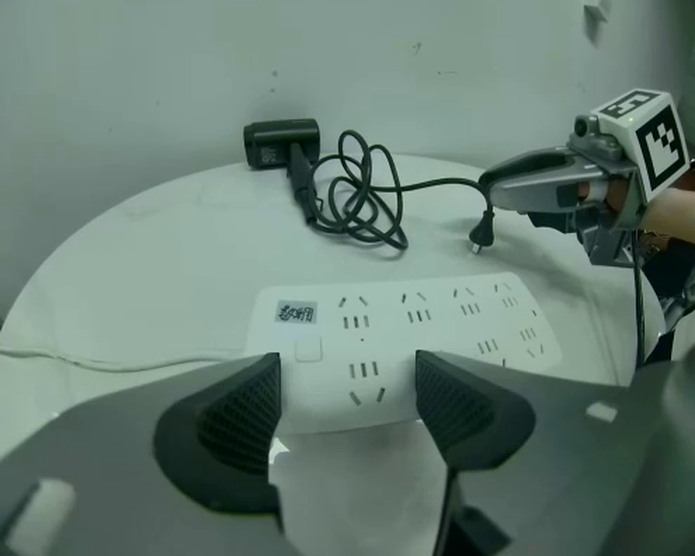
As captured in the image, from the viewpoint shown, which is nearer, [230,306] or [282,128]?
[230,306]

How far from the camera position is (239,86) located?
235mm

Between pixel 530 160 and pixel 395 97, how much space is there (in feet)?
0.902

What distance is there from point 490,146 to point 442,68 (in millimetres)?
236

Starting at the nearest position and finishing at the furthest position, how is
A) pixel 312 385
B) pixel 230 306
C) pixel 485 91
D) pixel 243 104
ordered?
pixel 312 385 < pixel 230 306 < pixel 243 104 < pixel 485 91

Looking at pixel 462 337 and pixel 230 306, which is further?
pixel 230 306

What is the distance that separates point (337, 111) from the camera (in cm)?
30.6

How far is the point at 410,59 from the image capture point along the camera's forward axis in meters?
0.248

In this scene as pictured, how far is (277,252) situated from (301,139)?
226 millimetres

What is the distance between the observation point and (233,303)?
136 mm

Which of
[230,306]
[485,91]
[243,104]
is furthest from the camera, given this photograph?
[485,91]

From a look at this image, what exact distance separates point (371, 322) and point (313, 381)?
4.4 centimetres

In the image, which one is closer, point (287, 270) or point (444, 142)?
point (287, 270)

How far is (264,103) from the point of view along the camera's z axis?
10.51 inches

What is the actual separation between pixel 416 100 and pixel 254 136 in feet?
1.001

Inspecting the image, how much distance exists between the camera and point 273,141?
0.266 m

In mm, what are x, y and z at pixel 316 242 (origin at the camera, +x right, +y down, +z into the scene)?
(-24, -27, 159)

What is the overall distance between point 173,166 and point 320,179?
0.300 m

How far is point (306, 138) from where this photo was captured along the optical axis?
27.6 cm

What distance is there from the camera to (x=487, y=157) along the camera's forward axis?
16.75 inches

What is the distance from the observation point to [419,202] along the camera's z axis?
0.901ft

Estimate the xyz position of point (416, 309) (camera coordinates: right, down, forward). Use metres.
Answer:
(0.040, 0.019, 0.122)

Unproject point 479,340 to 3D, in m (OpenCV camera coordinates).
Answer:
(0.078, 0.039, 0.113)
